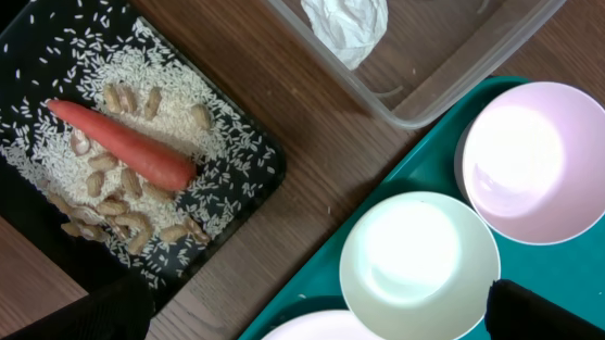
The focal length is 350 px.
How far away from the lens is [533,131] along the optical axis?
0.279 metres

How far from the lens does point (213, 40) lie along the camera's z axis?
30.0 cm

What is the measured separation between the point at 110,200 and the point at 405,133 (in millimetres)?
256

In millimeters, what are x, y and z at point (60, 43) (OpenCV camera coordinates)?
(-202, -105, 303)

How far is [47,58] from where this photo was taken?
0.998 ft

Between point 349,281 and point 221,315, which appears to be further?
point 221,315

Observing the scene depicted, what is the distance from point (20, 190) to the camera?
0.311m

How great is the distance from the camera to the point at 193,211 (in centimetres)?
30.7

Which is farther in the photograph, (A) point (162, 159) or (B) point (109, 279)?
(B) point (109, 279)

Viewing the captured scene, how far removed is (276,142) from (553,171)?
0.761 feet

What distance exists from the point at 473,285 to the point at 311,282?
0.132m

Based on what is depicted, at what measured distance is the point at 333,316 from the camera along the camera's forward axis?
0.980 ft

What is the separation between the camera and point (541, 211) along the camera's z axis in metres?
0.275

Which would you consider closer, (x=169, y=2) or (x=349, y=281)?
(x=349, y=281)

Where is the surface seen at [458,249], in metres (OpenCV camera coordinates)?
(0.128, 0.065, 0.282)

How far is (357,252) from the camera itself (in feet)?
0.930

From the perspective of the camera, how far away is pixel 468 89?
0.201m

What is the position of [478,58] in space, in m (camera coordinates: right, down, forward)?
(0.118, -0.075, 0.230)

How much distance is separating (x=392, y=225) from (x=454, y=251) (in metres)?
0.055

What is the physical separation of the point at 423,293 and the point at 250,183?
174mm

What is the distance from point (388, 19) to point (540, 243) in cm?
21.3
